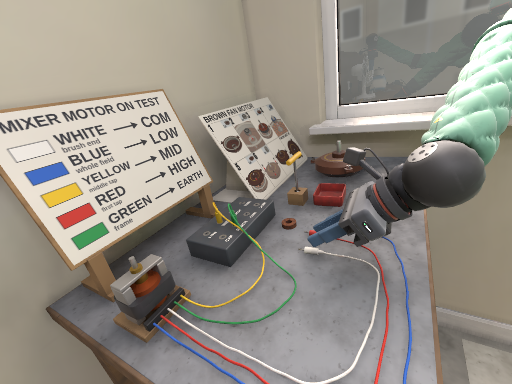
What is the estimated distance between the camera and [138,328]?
370 millimetres

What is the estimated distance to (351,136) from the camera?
37.54 inches

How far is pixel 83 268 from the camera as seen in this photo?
1.738ft

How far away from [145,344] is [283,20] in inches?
41.23

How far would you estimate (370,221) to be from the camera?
0.337 metres

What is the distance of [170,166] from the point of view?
23.07 inches

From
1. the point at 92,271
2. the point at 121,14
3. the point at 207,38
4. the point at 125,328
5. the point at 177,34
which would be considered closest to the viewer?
the point at 125,328

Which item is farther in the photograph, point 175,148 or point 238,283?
point 175,148

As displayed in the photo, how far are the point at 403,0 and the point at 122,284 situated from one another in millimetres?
2736

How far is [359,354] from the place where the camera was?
0.295 metres

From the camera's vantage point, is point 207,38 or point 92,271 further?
point 207,38

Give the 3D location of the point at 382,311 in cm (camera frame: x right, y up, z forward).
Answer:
(17.9, -16.9, 34.4)

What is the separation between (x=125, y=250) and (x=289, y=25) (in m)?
0.928

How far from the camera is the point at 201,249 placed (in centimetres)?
50.2

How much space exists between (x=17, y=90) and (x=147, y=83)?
0.877 feet

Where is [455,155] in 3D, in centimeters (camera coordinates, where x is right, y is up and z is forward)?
(23.5, 4.3, 28.6)

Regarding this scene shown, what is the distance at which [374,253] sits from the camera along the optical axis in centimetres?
44.7

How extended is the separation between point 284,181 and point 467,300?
0.930m

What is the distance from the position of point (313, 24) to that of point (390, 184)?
77.4 centimetres

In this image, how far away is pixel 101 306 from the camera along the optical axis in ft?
1.448

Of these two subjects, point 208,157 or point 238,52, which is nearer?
point 208,157

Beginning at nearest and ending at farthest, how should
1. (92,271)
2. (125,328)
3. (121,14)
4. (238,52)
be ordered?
(125,328) < (92,271) < (121,14) < (238,52)

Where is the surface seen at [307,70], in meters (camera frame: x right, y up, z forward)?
(0.197, 0.465, 0.930)
